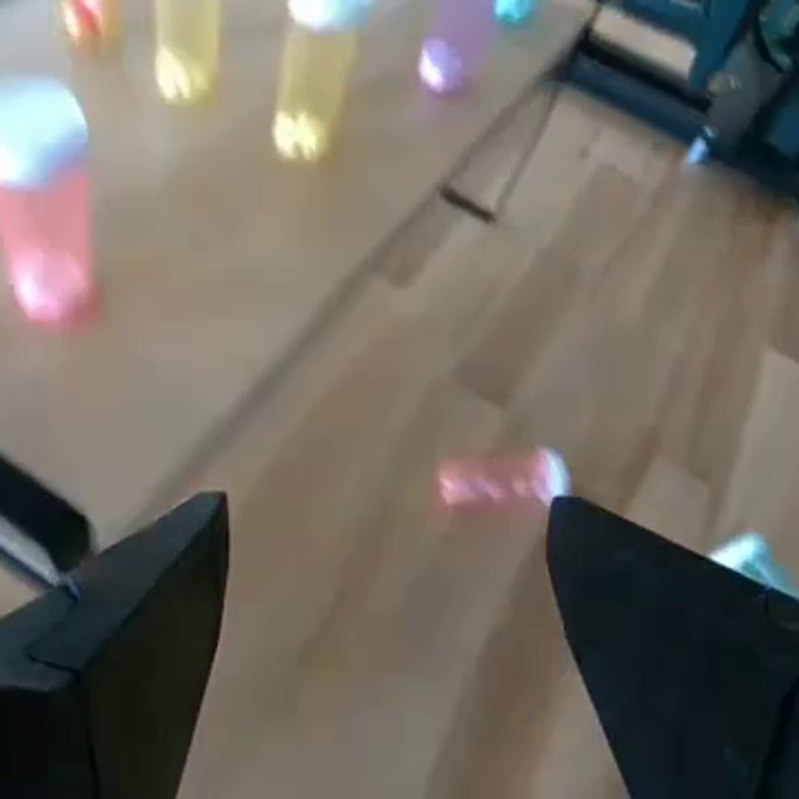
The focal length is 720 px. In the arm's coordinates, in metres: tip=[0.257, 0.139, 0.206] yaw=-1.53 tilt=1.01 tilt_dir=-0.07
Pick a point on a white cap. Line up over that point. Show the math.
White cap: at (18, 114)
Spot straight below the gripper: (266, 789)
Error right in the image ≈ -0.083 m
Error up in the image ≈ 0.100 m
Image right, in the arm's axes = (cos(yaw), sin(yaw)) = (cos(-1.53), sin(-1.53)) = (0.041, -0.999)
Image up, in the arm's axes = (-sin(yaw), cos(yaw)) = (0.999, 0.041)
Move = error right * image right + error up * image up = -0.083 * (0.041, -0.999) + 0.100 * (0.999, 0.041) = (0.096, 0.087) m
New position = tip + move = (0.257, 0.139) + (0.096, 0.087) = (0.353, 0.226) m
Distance to move = sqrt(0.096^2 + 0.087^2) = 0.130 m
Lined up before the move (within 0.02 m)? 0.130 >= 0.02, so no
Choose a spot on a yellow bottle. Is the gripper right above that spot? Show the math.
Yellow bottle: at (178, 36)
Spot straight below the gripper: (266, 789)
Error right in the image ≈ -0.062 m
Error up in the image ≈ 0.210 m
Image right, in the arm's axes = (cos(yaw), sin(yaw)) = (cos(-1.53), sin(-1.53)) = (0.041, -0.999)
Image up, in the arm's axes = (-sin(yaw), cos(yaw)) = (0.999, 0.041)
Move = error right * image right + error up * image up = -0.062 * (0.041, -0.999) + 0.210 * (0.999, 0.041) = (0.207, 0.071) m
New position = tip + move = (0.257, 0.139) + (0.207, 0.071) = (0.464, 0.210) m
Distance to move = sqrt(0.207^2 + 0.071^2) = 0.219 m
Lined up (within 0.02 m)? 0.219 >= 0.02, so no
